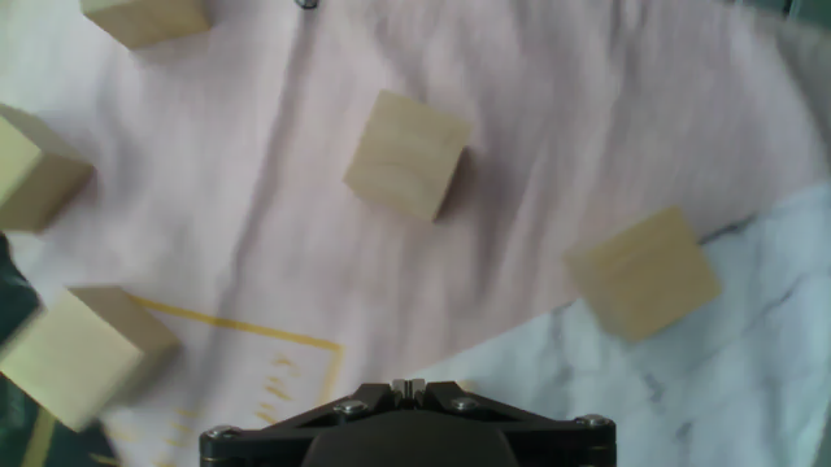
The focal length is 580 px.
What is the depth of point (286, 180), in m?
0.388
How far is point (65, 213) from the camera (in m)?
0.380
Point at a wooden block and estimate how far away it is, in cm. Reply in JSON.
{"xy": [644, 278], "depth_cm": 33.7}
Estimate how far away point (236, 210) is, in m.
0.385
